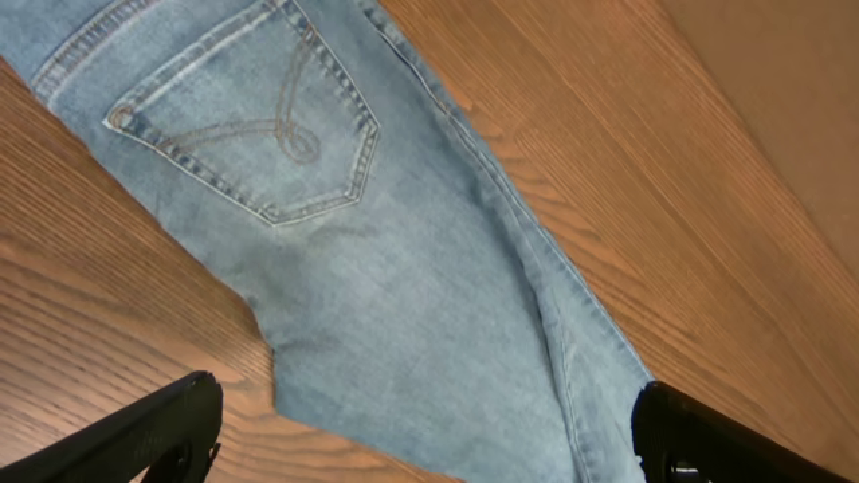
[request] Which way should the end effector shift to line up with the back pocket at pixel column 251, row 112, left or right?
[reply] Left.
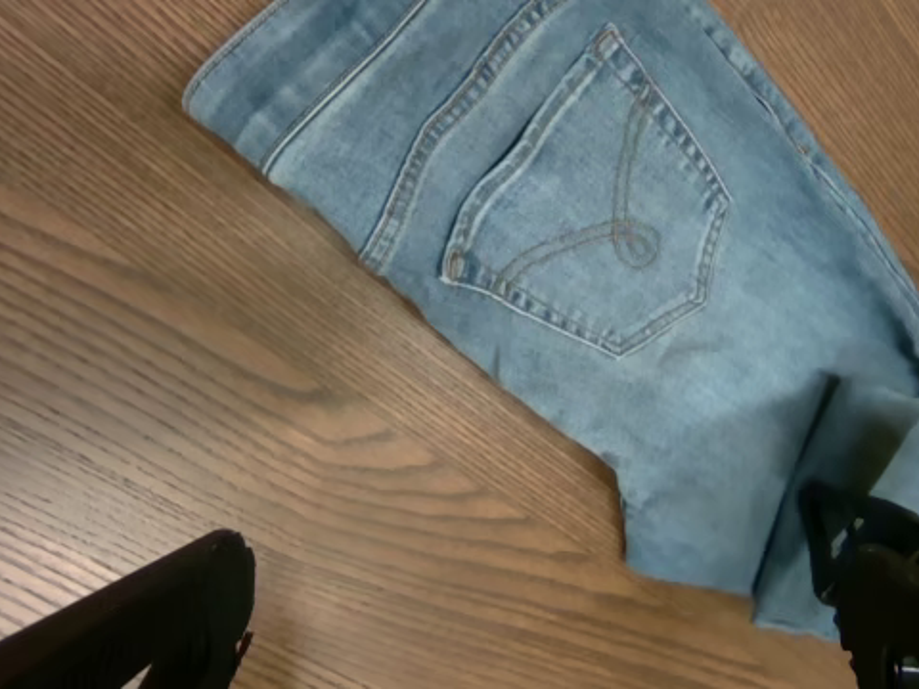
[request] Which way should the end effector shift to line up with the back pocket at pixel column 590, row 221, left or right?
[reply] Right.
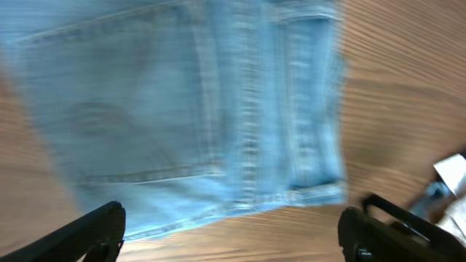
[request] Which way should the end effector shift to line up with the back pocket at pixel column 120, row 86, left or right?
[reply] Left.
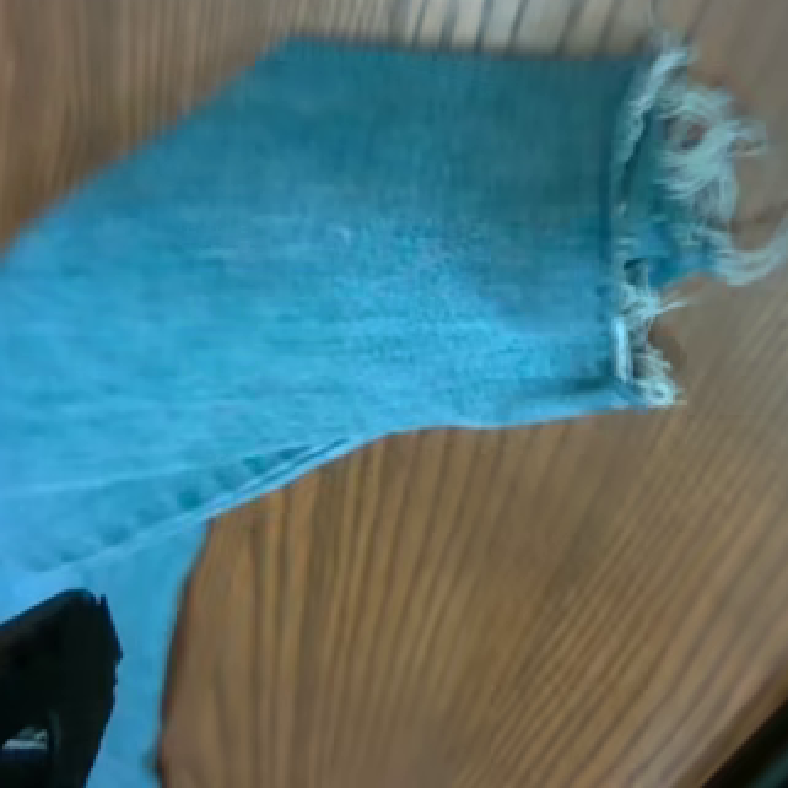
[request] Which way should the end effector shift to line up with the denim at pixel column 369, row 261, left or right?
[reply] Left.
